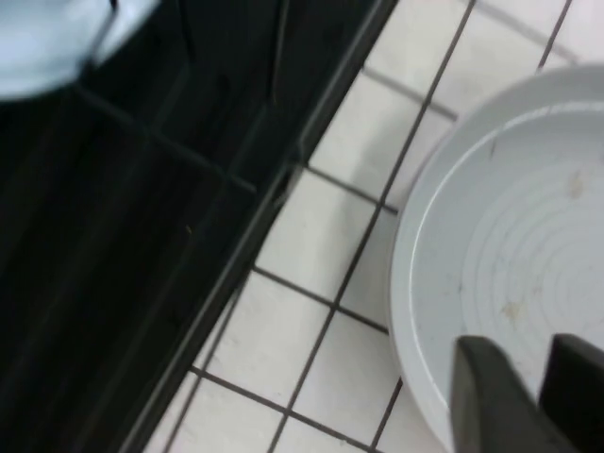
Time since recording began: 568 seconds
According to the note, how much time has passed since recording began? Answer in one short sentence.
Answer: 568 seconds have passed since recording began.
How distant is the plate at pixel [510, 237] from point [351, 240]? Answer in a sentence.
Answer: As the crow flies, point [351, 240] to the plate at pixel [510, 237] is 68 mm.
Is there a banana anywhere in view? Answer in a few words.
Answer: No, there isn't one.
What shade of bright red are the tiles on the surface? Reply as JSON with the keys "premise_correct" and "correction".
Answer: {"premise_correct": false, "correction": "The tiles are white or off-white with dark lines between them, not bright red."}
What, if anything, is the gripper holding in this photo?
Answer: The gripper doesn't appear to be holding anything.
